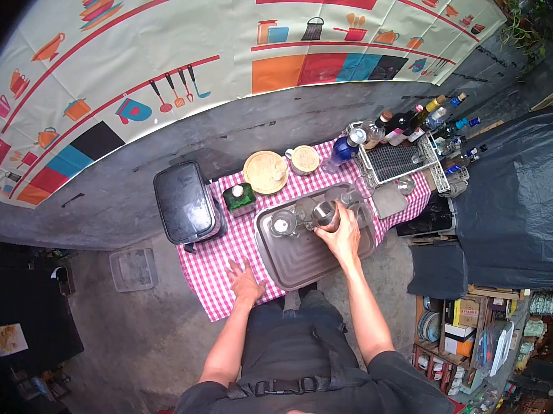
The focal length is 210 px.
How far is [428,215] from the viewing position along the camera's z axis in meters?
1.077

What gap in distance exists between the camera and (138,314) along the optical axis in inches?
46.85

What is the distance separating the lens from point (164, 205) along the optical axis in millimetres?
479

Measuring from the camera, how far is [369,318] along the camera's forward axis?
15.70 inches

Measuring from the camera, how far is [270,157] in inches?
29.27

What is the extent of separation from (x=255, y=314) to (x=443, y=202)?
119.4 centimetres

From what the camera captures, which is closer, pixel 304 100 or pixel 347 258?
pixel 347 258

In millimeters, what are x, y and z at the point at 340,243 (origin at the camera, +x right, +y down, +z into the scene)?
(152, 86, 486)

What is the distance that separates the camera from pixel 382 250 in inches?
57.66

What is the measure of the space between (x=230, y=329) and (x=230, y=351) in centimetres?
6.3

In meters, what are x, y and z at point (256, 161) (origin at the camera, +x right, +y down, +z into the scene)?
(-0.071, -0.157, 0.730)

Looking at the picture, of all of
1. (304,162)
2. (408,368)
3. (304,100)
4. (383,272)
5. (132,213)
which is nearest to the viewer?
(408,368)

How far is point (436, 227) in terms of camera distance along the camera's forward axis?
1.097 meters

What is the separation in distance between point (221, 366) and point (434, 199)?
126.1 centimetres

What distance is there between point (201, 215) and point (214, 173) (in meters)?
0.310

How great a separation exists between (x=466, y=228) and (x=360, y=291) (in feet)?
3.371

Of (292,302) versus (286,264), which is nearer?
(286,264)

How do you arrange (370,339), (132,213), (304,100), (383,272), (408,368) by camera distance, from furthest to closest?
1. (383,272)
2. (132,213)
3. (304,100)
4. (370,339)
5. (408,368)

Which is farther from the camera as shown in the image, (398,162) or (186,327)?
(186,327)

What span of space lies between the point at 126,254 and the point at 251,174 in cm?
131.1

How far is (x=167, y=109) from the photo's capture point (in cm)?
36.0

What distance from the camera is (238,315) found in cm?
50.6

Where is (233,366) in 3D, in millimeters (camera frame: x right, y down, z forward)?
(-108, 369, 387)
